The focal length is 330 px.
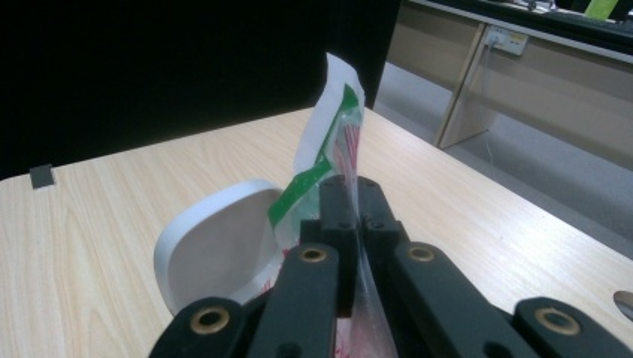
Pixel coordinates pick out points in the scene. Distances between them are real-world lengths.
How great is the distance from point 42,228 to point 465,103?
1.722 metres

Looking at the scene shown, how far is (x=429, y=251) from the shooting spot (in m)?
0.072

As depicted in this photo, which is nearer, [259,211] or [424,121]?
[259,211]

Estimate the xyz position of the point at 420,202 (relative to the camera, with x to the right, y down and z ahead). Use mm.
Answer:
(140, 31, 438)

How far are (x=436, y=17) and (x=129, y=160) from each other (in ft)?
5.170

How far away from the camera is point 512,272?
1.188 feet

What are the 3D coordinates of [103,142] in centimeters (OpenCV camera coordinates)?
(-37.9, -6.5, 57.6)

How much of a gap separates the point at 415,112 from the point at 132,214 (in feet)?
6.615

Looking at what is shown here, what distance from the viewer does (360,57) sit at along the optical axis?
1.208m

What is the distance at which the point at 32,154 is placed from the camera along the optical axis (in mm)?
519

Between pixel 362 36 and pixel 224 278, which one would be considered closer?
pixel 224 278

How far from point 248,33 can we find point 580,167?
2005 millimetres

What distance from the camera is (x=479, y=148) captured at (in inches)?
72.86

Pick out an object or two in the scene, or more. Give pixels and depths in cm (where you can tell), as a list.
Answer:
- bag (329,149)
- white container (217,252): 15.6 cm

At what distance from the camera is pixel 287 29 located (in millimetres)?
705

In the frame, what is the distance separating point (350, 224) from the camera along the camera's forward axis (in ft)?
0.277

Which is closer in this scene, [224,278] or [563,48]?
[224,278]

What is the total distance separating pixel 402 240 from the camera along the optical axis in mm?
81
